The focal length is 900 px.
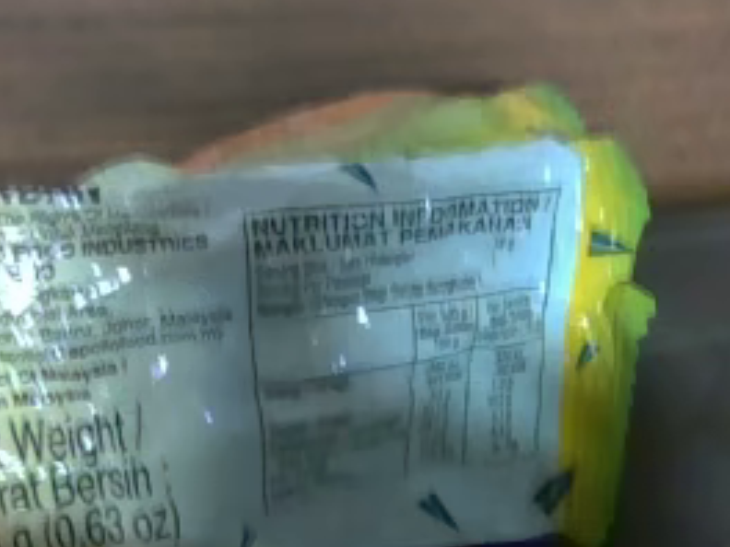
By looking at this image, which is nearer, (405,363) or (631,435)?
(405,363)

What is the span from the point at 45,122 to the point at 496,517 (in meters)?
0.098

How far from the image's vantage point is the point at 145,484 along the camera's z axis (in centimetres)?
9.6

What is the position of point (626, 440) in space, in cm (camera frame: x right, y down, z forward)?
(3.8, 2.5, 12.8)

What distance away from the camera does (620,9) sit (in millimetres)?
169

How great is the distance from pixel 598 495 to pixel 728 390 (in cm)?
3.2

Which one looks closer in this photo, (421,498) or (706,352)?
(421,498)

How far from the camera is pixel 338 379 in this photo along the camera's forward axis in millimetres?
101

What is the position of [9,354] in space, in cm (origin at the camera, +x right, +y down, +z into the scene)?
(-3.4, 0.8, 9.0)

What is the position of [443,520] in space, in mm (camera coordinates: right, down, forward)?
(10, 31, 111)

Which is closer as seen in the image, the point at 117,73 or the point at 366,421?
the point at 366,421

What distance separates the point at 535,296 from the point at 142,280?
0.145 feet

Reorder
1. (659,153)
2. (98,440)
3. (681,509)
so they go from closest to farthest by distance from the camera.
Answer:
(98,440) < (681,509) < (659,153)

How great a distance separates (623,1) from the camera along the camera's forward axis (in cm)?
17.0

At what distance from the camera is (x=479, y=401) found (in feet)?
0.351

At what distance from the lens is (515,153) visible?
3.98 inches

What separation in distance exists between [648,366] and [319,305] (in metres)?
0.060

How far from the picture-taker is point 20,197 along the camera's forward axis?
90 mm

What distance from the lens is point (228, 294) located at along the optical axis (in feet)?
0.315

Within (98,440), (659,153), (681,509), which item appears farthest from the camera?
(659,153)

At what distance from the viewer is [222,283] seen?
0.096 meters

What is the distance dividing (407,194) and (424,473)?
0.034 m
